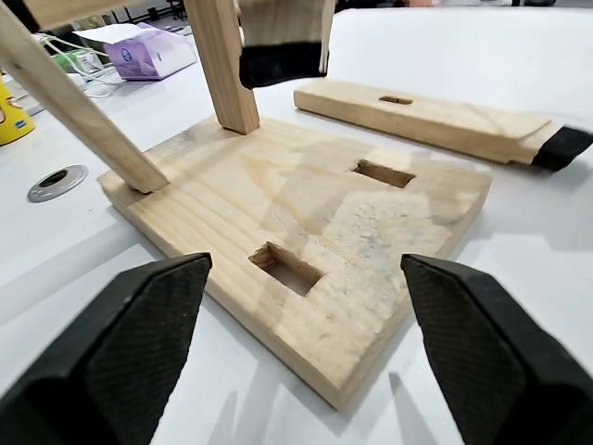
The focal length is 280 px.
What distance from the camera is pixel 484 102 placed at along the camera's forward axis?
24.2 centimetres

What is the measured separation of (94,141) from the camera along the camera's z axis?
6.20 inches

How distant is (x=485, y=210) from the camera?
0.525ft

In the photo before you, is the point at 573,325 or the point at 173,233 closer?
the point at 573,325

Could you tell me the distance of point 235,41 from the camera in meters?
0.193

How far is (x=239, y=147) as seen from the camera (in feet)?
0.684

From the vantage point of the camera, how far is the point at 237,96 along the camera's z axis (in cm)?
20.8

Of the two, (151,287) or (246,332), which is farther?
(246,332)

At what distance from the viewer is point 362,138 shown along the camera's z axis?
0.772 ft

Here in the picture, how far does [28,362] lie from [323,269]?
15.8 cm

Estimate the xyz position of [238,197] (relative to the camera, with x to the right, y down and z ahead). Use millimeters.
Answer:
(-38, -27, 167)

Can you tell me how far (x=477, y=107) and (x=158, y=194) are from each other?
0.765 feet

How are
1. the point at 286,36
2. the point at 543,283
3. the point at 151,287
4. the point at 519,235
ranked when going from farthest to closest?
the point at 519,235 > the point at 543,283 > the point at 286,36 > the point at 151,287

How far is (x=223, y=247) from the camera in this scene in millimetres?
141

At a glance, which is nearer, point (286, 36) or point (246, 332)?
point (286, 36)

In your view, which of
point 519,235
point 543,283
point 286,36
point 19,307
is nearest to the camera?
point 286,36

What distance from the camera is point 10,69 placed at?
127mm

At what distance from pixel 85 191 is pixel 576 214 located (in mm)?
359

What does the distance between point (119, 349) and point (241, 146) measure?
0.596 feet

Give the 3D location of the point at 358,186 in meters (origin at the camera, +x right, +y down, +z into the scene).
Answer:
(0.031, -0.032, 0.158)

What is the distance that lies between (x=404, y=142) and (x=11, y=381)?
0.933 ft

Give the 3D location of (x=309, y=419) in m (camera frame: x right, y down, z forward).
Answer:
(0.002, 0.065, 0.104)

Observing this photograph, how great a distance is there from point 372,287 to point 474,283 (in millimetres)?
49
